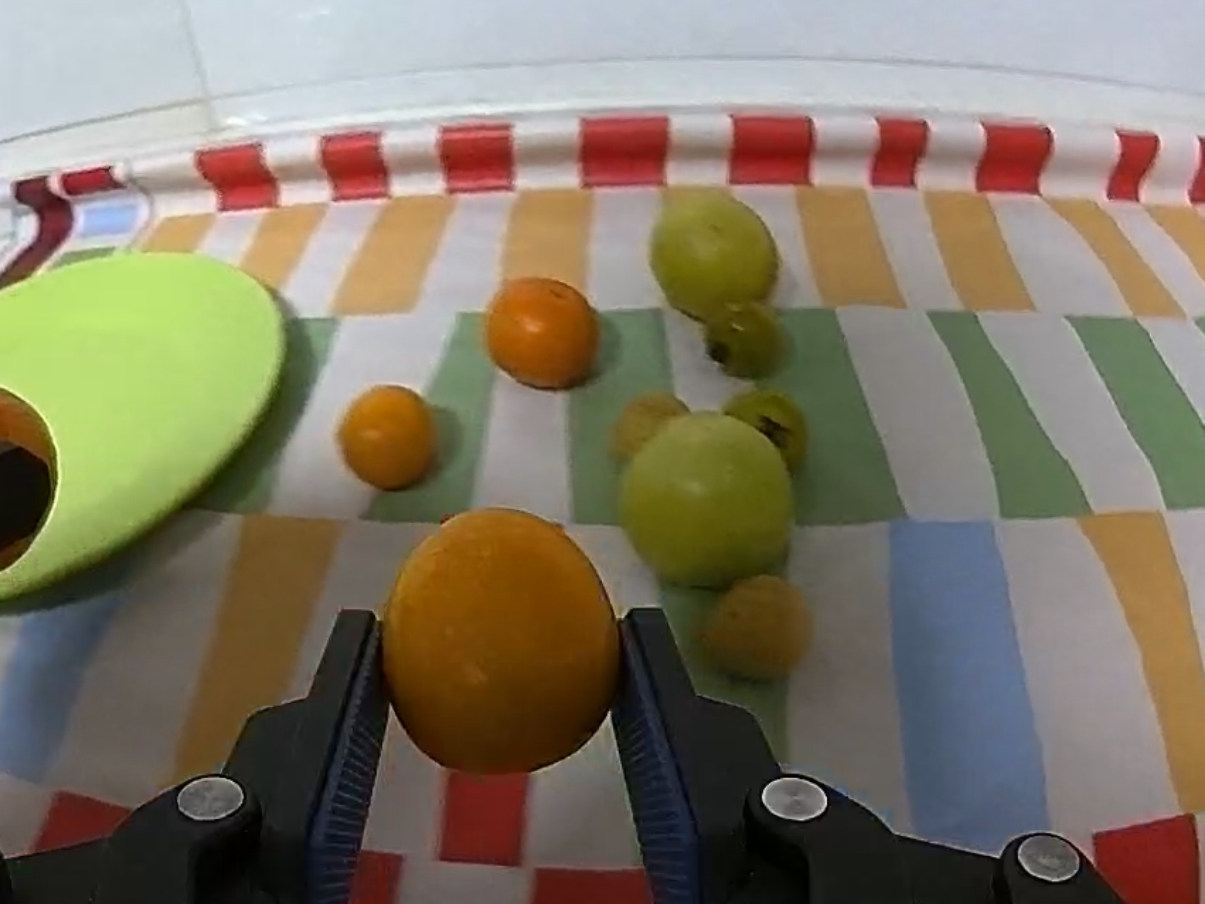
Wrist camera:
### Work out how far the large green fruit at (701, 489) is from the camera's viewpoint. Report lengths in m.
about 0.227 m

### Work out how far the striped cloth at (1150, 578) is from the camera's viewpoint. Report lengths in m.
about 0.216 m

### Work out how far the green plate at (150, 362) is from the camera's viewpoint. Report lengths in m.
about 0.357 m

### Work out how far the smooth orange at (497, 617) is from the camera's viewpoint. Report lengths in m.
about 0.108 m

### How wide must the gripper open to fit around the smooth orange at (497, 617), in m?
about 0.031 m

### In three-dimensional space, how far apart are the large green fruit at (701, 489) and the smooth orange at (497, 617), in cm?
about 13.1 cm

